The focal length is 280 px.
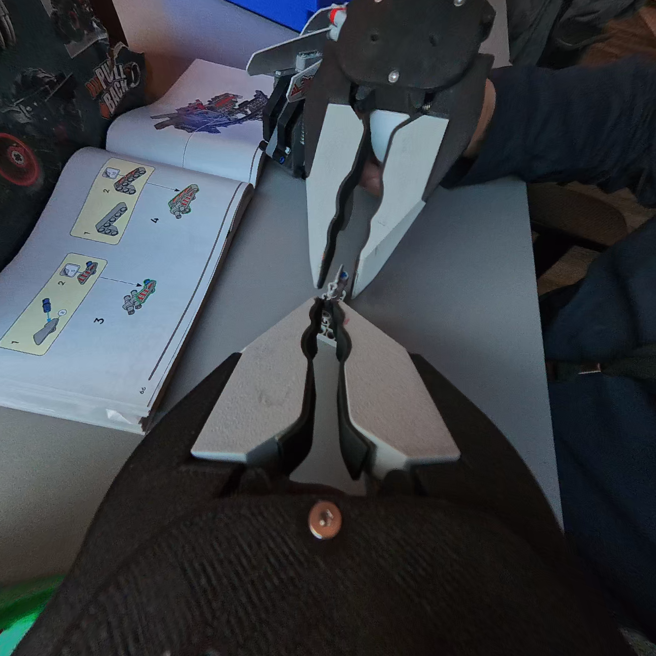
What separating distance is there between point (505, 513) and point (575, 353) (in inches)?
10.92

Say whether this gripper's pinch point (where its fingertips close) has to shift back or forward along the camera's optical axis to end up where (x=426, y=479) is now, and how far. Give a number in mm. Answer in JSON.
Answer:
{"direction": "back", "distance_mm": 92}

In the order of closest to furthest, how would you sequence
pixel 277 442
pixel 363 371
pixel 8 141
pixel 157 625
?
pixel 157 625
pixel 277 442
pixel 363 371
pixel 8 141

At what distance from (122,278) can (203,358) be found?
0.077 meters

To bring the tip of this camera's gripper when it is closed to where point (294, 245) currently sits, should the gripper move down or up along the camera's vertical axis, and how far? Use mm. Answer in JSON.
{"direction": "up", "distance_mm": 50}

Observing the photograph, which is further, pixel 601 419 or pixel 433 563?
pixel 601 419

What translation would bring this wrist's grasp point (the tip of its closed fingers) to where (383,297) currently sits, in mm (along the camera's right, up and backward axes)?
(42, 8, -53)

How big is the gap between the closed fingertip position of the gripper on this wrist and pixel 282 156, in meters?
0.146

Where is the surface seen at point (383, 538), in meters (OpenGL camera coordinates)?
(0.010, -0.036, -0.047)

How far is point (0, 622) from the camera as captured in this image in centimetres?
6.2

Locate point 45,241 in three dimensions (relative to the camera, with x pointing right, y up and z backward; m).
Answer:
(-0.189, 0.058, -0.184)

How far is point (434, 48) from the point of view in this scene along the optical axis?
0.447 feet

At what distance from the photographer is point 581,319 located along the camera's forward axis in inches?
10.35

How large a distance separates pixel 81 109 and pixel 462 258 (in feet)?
1.029

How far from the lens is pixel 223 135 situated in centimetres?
24.0

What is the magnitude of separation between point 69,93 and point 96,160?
0.042 metres

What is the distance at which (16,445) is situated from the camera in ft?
0.453

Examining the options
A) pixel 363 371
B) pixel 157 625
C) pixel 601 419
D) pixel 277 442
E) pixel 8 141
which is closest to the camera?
pixel 157 625

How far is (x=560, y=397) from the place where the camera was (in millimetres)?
249

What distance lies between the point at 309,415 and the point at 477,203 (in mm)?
282

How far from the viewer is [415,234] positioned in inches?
9.38

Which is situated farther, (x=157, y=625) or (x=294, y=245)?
(x=294, y=245)

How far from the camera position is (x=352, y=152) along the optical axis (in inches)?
6.00

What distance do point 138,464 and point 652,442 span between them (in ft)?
1.027

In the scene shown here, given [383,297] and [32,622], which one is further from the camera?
[383,297]

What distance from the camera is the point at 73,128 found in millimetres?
199

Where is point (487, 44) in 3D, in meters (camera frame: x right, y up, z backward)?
(0.259, 0.461, -0.447)
